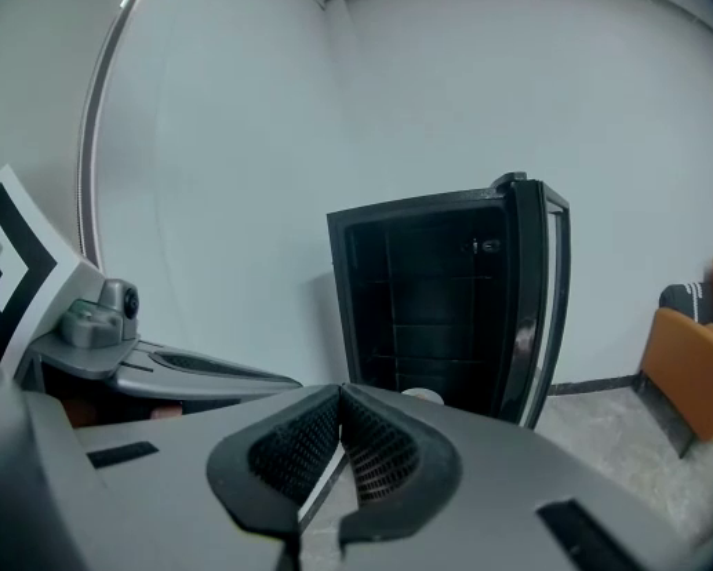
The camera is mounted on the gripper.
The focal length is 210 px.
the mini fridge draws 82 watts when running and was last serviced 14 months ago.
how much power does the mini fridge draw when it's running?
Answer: 82 watts
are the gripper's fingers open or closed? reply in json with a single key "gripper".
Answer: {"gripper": "closed"}
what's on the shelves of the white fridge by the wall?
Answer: the fridge is black, not white, and its shelves look too dark to make out much on them.
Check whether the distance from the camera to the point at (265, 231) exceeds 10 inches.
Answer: yes
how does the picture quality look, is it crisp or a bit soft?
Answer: it's a bit soft and hazy, with a cool greenish tint.
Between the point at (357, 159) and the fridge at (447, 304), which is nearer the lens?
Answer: fridge at (447, 304)
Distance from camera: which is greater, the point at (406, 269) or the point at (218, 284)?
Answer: point at (406, 269)
